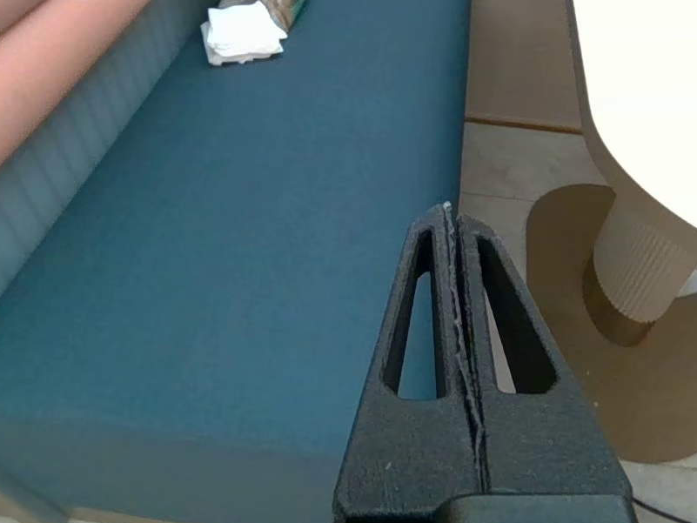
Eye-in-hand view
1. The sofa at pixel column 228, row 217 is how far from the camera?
About 0.75 m from the camera.
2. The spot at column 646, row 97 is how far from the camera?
About 0.42 m from the camera.
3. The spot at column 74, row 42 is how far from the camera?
About 0.64 m from the camera.
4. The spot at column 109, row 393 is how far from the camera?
About 0.60 m from the camera.
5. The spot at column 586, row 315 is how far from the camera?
About 1.13 m from the camera.
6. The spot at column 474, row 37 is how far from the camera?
About 1.49 m from the camera.
